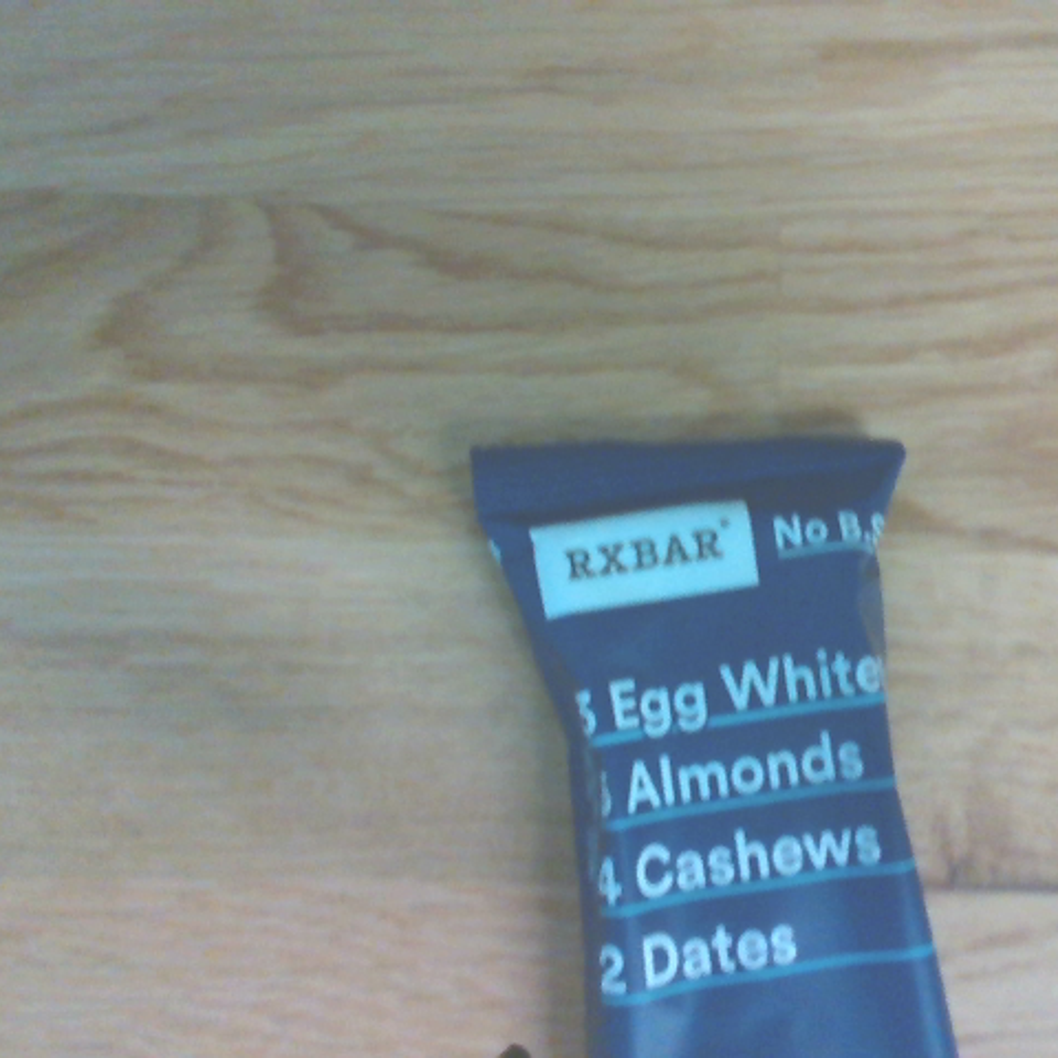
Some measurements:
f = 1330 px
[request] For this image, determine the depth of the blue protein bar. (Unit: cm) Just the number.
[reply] 19.3
